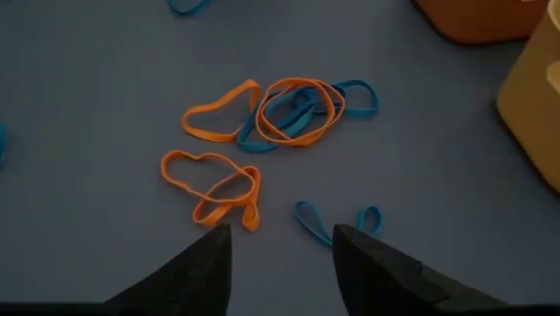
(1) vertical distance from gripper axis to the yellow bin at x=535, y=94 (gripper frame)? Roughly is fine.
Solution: up 3 centimeters
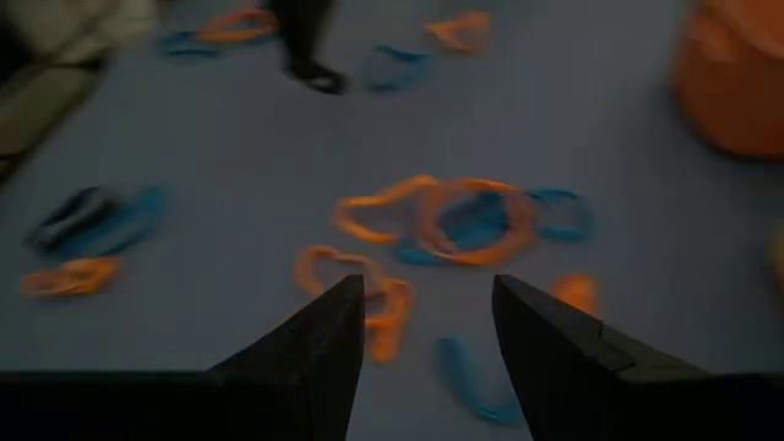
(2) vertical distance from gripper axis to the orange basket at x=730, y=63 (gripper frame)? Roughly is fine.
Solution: up 6 centimeters
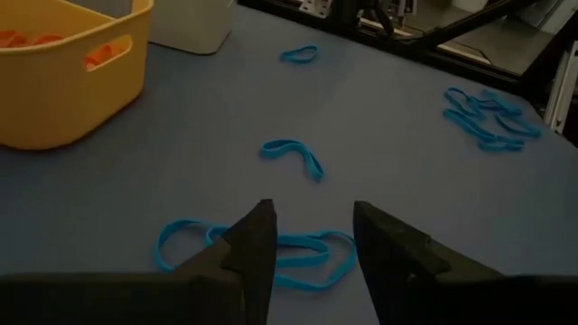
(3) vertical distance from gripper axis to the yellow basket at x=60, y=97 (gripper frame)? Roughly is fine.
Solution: up 3 centimeters
